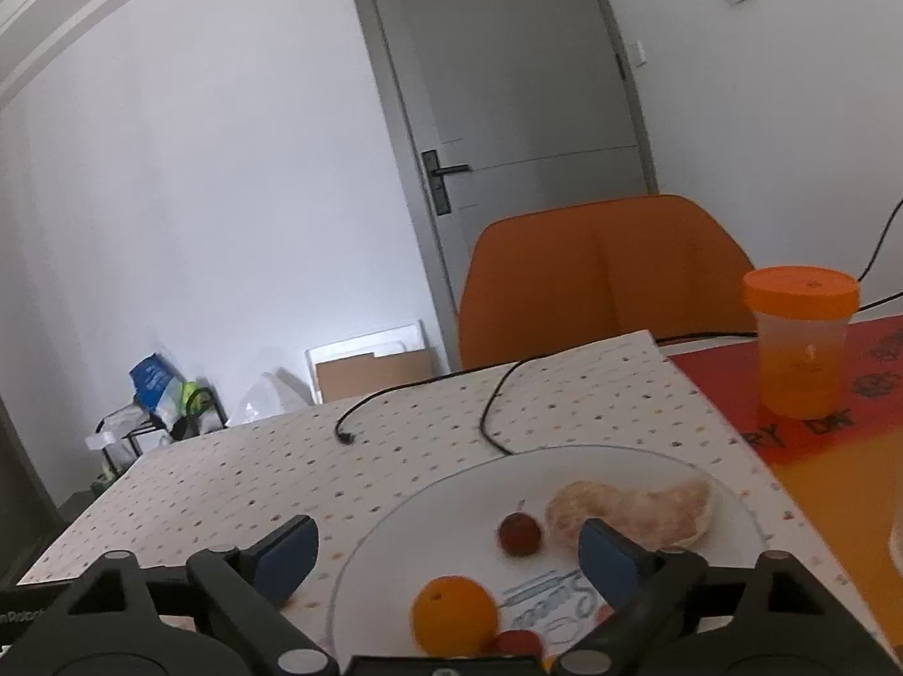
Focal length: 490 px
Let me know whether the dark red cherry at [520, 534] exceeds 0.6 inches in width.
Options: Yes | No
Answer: Yes
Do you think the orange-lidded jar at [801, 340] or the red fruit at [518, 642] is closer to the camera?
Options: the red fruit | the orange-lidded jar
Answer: the red fruit
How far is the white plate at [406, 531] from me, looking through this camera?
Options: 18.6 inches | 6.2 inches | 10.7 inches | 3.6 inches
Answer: 10.7 inches
